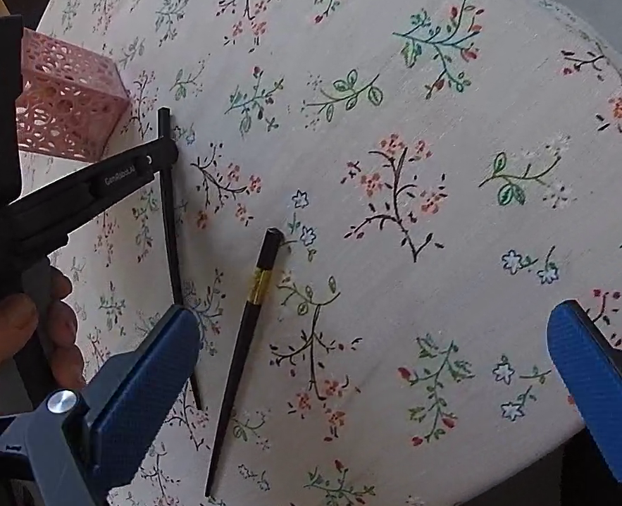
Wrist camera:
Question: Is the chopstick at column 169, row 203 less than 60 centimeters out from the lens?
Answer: Yes

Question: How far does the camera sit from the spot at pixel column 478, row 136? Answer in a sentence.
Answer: The spot at pixel column 478, row 136 sits about 16.8 centimeters away.

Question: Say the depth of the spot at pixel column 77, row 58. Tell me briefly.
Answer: About 29.0 centimeters from the camera.

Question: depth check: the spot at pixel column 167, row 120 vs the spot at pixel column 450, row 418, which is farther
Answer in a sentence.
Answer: My answer is the spot at pixel column 167, row 120.

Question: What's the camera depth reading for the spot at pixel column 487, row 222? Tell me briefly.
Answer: About 16.8 centimeters from the camera.

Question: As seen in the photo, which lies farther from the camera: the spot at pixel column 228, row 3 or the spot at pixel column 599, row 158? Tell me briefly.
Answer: The spot at pixel column 228, row 3, I'd say.

